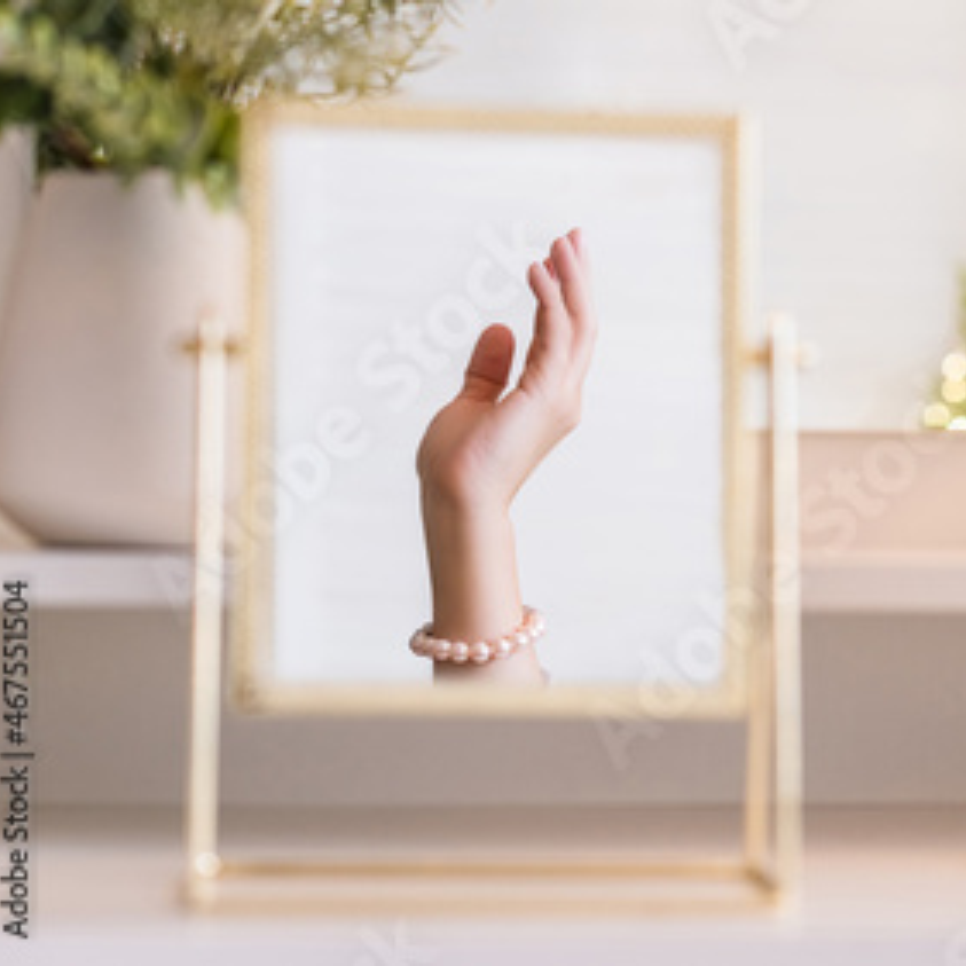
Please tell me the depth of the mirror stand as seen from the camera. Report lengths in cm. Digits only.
106.8
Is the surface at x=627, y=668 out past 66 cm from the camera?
Yes
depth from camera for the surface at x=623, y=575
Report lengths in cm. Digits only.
109.2
